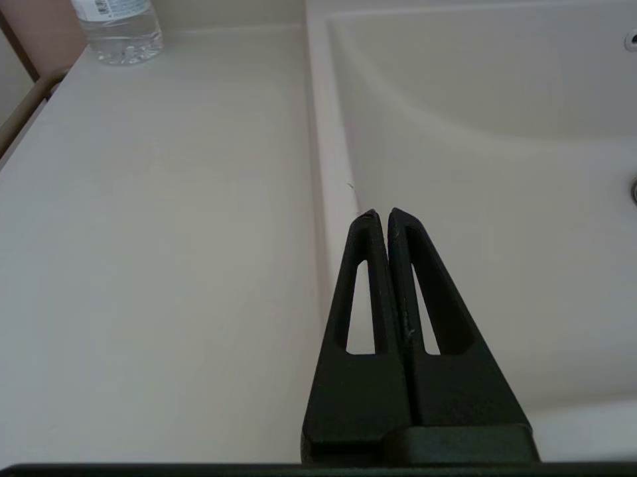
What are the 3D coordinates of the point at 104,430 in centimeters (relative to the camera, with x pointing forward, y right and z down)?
(19.3, -9.4, 8.5)

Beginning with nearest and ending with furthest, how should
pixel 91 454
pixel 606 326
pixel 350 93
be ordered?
pixel 91 454
pixel 606 326
pixel 350 93

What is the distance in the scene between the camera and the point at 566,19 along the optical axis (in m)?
0.343

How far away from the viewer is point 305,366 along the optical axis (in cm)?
20.6

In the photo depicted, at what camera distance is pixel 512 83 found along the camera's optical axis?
37.3 cm

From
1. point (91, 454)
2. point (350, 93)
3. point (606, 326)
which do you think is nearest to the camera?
point (91, 454)

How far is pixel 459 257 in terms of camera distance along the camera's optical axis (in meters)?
0.317

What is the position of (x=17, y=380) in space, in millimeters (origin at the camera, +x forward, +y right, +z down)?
(213, -144, 68)

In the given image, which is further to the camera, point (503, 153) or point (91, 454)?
point (503, 153)

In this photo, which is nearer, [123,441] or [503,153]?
[123,441]

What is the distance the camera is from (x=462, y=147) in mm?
390

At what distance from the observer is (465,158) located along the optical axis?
1.258ft

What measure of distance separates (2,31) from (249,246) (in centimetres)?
41.9

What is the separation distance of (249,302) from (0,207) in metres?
0.194

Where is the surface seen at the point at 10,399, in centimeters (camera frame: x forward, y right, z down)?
(20.7, -14.3, 7.5)

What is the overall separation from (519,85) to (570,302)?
199mm

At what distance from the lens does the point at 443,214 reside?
1.116 ft

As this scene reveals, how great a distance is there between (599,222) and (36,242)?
41.4 cm

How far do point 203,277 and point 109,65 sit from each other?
0.291 m

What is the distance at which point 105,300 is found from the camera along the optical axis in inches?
9.49

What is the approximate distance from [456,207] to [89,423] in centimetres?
28.4

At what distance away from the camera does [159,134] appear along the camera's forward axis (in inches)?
13.48

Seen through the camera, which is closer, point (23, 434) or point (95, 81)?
point (23, 434)
